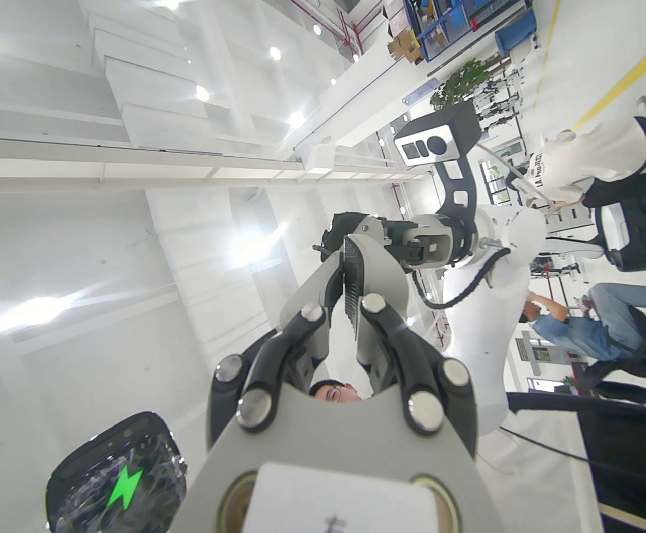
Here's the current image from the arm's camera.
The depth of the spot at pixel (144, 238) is 3.89 m.
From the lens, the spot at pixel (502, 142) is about 5.76 m away.
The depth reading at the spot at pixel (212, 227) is 4.52 m.
